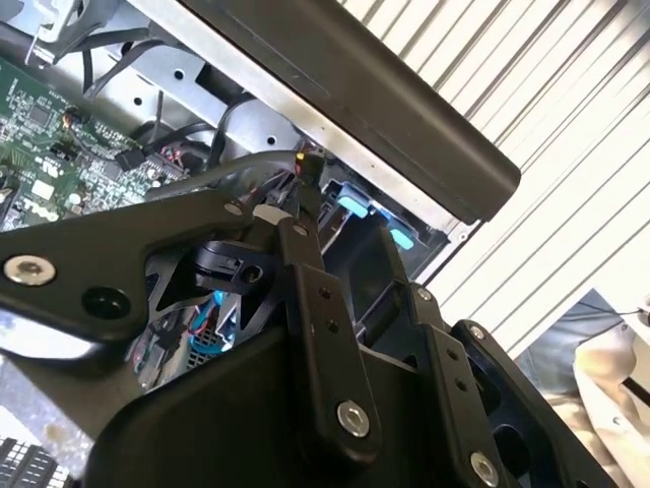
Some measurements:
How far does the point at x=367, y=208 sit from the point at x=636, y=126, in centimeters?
Roughly 32.0 cm
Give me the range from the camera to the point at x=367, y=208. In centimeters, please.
Roughly 20.2 cm
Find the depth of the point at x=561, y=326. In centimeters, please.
Roughly 71.7 cm
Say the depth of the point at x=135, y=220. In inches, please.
Roughly 3.4 in
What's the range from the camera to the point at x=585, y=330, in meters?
Roughly 0.704 m
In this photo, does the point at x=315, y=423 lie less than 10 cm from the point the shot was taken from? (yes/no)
Yes
